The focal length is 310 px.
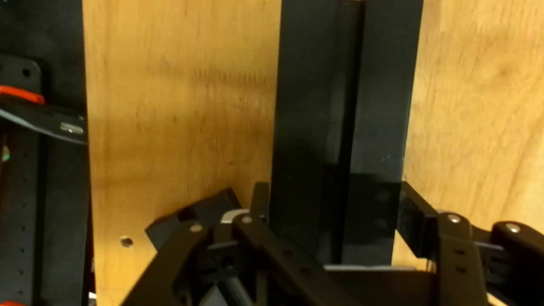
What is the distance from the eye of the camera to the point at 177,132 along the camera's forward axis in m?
0.210

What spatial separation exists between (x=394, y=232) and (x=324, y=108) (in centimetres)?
7.1

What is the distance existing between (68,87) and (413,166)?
0.304 meters

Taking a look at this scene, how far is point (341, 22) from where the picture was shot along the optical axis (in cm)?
14.9

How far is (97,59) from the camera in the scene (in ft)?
0.662

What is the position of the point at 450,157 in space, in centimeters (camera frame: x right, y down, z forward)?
(11.6, 0.2, 20.4)

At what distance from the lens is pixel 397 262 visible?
0.222 meters

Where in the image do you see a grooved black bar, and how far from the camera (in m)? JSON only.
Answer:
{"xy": [312, 127], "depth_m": 0.148}

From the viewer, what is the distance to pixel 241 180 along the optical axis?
0.215 metres

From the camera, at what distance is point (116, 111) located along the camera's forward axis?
0.209 meters

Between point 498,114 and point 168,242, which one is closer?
point 168,242

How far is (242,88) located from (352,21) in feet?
0.263

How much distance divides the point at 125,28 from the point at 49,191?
8.17 inches

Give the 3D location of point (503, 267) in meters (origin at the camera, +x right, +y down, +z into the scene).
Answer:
(0.083, 0.041, 0.113)

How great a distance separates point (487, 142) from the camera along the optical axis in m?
0.201

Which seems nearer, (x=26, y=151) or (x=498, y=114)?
(x=498, y=114)

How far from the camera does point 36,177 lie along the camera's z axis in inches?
11.81

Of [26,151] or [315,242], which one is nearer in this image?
[315,242]
